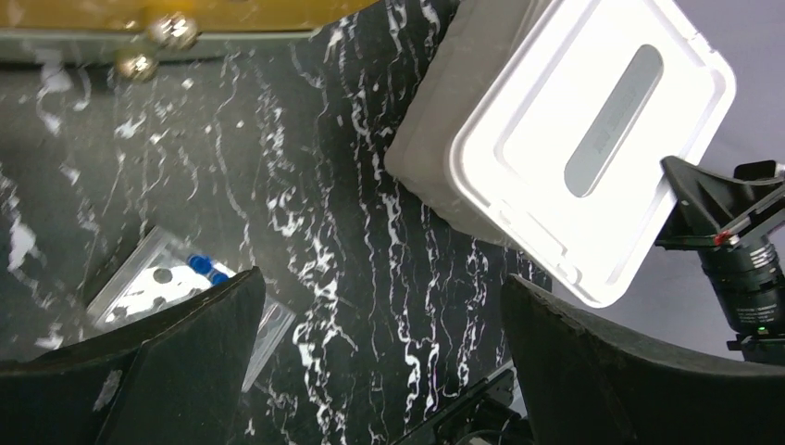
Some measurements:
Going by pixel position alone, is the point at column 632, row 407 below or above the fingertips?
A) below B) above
A
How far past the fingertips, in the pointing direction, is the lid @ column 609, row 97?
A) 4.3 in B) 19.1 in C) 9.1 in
C
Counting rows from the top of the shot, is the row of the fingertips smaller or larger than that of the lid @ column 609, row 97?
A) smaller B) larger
B
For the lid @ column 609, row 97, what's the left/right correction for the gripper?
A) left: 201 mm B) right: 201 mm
B
